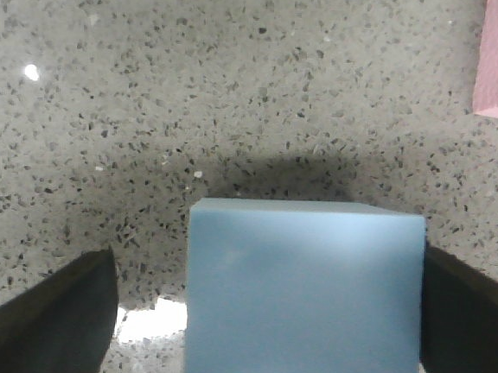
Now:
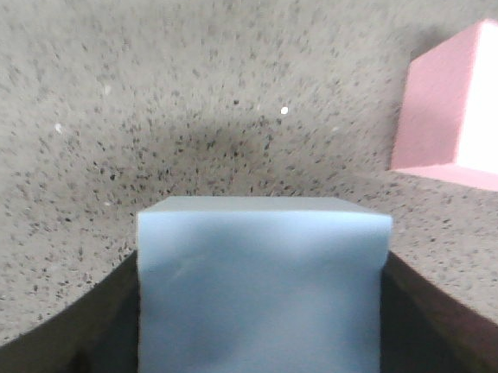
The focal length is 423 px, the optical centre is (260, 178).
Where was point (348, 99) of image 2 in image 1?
[412, 21]
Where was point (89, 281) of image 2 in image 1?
hidden
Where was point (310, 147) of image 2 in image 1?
[363, 86]
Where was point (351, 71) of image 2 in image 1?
out of view
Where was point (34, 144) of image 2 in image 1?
[1, 94]
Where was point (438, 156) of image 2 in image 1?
out of view
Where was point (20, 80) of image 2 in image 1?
out of view
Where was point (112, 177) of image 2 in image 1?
[105, 134]
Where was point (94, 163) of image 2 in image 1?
[81, 117]
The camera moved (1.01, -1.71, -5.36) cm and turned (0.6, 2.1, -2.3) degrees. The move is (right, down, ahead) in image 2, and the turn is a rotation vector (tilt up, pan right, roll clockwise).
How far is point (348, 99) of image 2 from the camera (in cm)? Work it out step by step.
In image 1: (412, 21)
Lens distortion: small
With the camera's turn undone = (412, 21) rotated by (-0.6, -2.1, 2.3) degrees = (400, 34)
Shift in y = 34 − 99 = -65 px
Pixels from centre = 34 − 178 = -144 px
Depth = (focal length × move down − pixels from centre × move ahead) / shift = (423 × (-1.71) − (-144) × (-5.36)) / (-65) = (-723.33 − 771.84) / (-65) = -1495.17 / (-65) = 23.0 cm
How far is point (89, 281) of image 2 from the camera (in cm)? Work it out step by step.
In image 1: hidden, so can't triangulate
Depth by eye ≈ 21.1 cm
